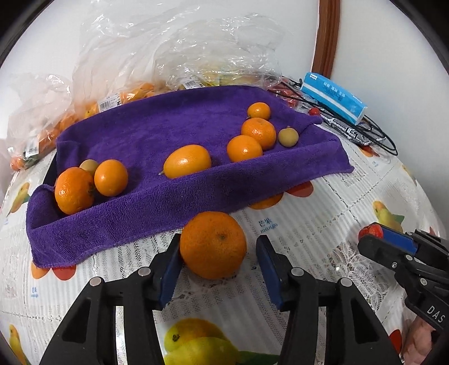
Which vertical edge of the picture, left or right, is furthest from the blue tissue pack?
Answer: Left
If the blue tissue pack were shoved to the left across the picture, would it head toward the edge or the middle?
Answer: The middle
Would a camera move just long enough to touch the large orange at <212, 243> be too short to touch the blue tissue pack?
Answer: Yes
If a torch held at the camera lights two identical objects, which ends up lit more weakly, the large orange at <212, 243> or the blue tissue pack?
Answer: The blue tissue pack
